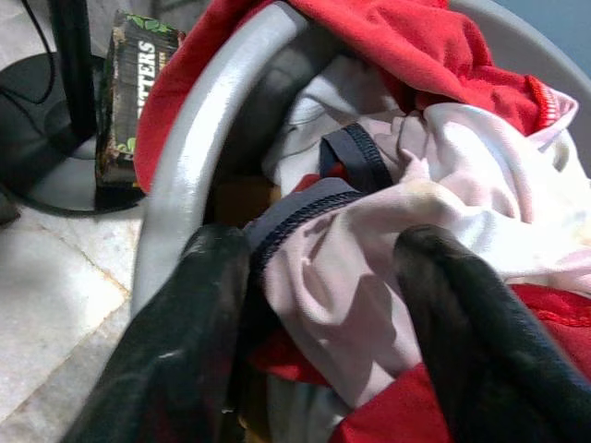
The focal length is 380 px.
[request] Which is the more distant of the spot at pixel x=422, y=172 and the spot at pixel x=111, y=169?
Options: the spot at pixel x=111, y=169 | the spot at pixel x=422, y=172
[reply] the spot at pixel x=111, y=169
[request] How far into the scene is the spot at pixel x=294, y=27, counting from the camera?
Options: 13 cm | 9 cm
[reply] 13 cm
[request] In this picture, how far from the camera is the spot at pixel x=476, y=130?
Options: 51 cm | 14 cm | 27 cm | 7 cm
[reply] 14 cm
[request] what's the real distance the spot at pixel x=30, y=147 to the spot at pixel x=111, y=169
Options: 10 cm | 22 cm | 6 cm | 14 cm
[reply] 14 cm
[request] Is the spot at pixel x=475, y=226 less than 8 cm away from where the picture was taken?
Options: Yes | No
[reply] No
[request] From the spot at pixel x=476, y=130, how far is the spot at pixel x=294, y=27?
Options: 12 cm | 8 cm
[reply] 8 cm
